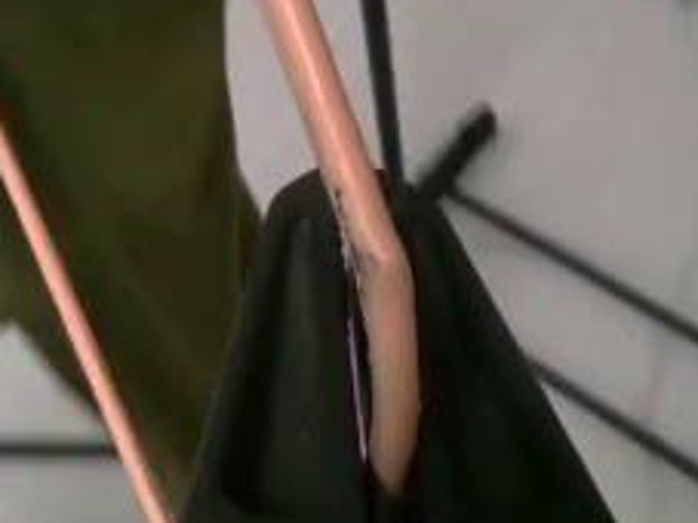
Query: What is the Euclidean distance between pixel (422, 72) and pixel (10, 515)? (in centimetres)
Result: I get 81.2 centimetres.
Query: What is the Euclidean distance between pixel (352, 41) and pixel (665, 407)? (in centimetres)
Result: I get 67.0 centimetres.
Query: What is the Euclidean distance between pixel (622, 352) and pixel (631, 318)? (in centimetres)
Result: I get 4.6 centimetres.
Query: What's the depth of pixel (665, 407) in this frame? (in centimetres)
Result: Roughly 117.6 centimetres from the viewpoint.
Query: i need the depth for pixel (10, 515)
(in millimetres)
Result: That's 1176 millimetres.
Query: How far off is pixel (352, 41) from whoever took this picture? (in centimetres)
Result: I'd say 146.0 centimetres.
